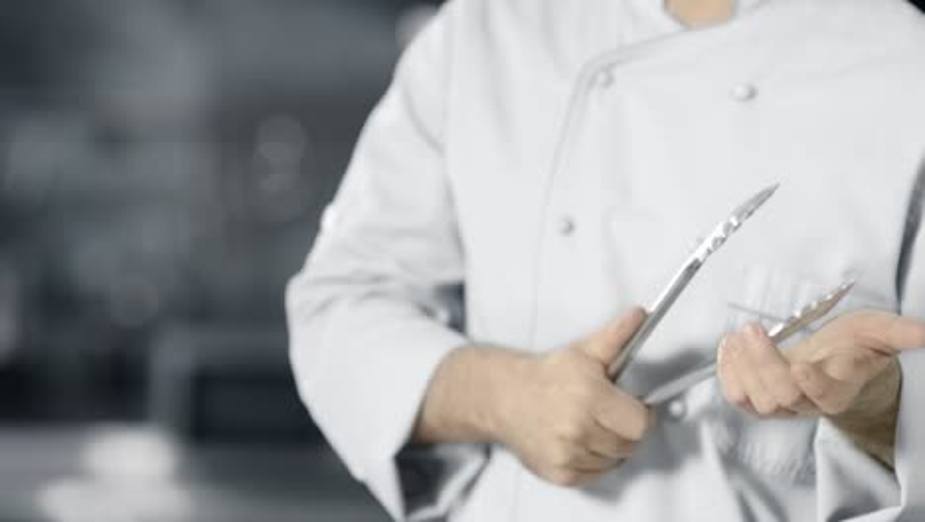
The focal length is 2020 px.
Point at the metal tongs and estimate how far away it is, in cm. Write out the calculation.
Pixel: (773, 333)
Edge pixels: (645, 402), (854, 281)
Apparent size = √((854 - 645)² + (402 - 281)²) = 241 px
Actual size ≈ 17.0 cm
Distance = focal length · actual size / apparent size = 2020 · 17.0 / 241 = 142.5 cm
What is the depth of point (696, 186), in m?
1.679
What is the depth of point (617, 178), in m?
1.733
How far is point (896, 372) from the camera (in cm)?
149.7
